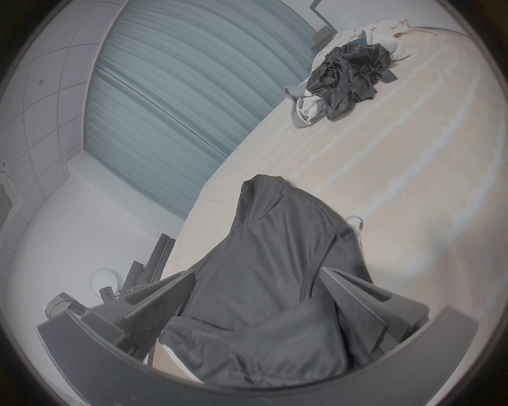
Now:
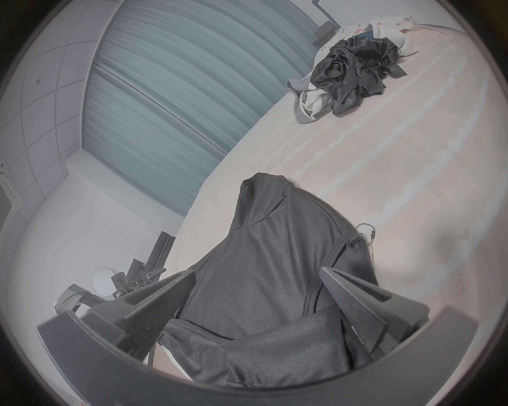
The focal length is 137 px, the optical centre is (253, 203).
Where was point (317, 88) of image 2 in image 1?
[312, 94]
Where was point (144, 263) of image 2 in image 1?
[145, 265]
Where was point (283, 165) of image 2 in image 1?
[281, 167]
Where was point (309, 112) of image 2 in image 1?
[306, 117]
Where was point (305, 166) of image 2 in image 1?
[301, 168]
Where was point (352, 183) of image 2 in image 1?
[343, 182]
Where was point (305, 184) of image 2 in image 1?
[301, 183]
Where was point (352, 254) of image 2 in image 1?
[343, 243]
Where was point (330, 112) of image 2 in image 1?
[325, 117]
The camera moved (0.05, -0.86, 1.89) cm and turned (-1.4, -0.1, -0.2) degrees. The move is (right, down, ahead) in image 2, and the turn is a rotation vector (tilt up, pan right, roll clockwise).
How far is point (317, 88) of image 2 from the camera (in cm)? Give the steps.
In image 1: (312, 94)
Lens distortion: too large to triangulate
Depth by eye ≈ 24.8 cm
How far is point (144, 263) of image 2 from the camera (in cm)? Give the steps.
In image 1: (145, 265)
Lens distortion: too large to triangulate
Depth by eye ≈ 165.8 cm
